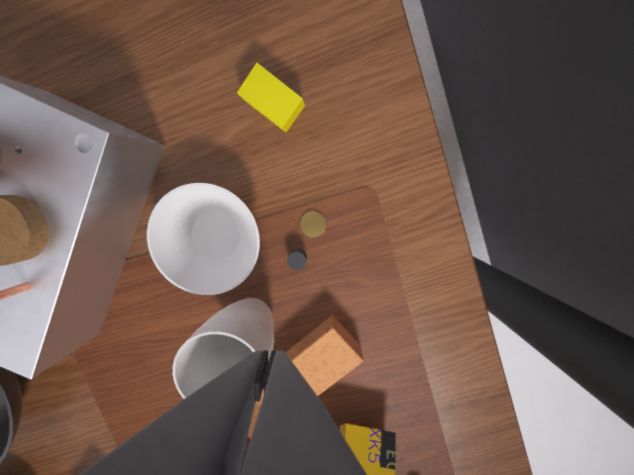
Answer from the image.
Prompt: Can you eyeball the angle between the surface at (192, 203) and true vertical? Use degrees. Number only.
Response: 39

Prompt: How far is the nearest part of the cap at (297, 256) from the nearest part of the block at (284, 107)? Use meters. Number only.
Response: 0.095

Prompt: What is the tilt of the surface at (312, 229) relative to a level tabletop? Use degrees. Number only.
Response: 0

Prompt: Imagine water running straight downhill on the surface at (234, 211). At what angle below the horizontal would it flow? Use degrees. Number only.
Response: 50

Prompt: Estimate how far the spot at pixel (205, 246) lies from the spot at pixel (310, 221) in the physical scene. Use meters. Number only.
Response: 0.091

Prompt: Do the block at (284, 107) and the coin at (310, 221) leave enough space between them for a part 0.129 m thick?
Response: nope

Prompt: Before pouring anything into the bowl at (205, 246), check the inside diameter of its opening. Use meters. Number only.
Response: 0.082

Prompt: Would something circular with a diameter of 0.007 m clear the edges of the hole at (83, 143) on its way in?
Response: yep

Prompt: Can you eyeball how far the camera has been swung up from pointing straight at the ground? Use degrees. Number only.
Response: 10

